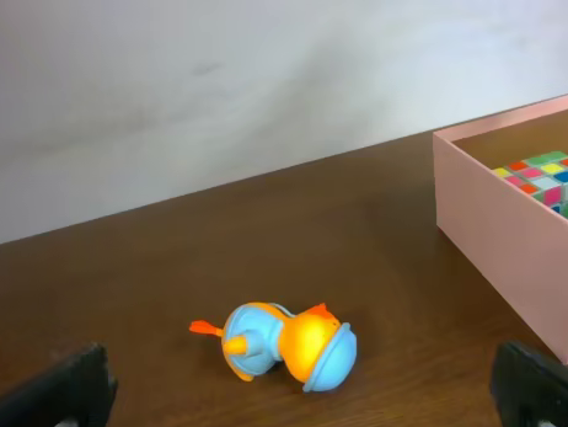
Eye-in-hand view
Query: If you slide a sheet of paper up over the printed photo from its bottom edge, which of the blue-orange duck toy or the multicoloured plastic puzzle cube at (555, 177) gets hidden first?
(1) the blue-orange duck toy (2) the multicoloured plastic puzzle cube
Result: 1
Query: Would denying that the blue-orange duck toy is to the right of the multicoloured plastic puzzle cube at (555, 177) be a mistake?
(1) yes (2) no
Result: 2
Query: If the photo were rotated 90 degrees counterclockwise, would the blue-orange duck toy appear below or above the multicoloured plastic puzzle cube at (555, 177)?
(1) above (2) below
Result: 2
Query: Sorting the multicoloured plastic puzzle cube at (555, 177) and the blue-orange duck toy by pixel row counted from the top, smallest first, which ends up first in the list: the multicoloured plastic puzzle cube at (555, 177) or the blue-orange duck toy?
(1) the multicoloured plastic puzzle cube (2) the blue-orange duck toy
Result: 1
